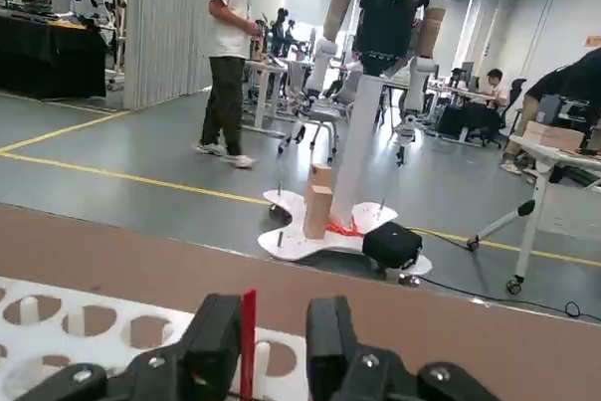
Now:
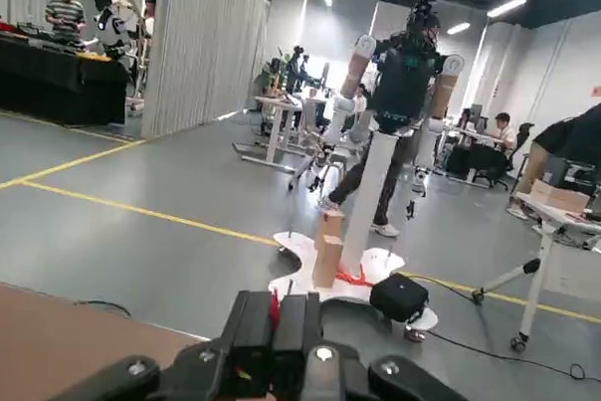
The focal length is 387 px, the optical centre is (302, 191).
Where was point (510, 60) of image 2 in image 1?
[501, 15]
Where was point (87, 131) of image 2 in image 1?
[67, 105]
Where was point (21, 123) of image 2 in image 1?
out of view
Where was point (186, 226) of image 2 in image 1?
[173, 189]
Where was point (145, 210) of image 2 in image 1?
[133, 176]
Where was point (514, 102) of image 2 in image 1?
[506, 59]
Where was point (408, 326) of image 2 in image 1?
[402, 274]
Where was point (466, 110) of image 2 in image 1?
[457, 70]
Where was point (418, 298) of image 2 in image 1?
[411, 244]
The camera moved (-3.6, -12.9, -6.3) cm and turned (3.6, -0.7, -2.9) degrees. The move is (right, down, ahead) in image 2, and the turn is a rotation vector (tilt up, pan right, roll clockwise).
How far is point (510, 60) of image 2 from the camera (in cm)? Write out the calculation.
In image 1: (501, 15)
Lens distortion: small
Without the rotation = (501, 15) rotated by (-3.6, 0.7, 2.9) degrees = (510, 53)
Shift in y = 53 - 60 = -7 px, too small to triangulate
Depth ≈ 685.2 cm
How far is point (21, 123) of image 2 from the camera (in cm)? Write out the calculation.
In image 1: out of view, so can't triangulate
Depth ≈ 391.4 cm
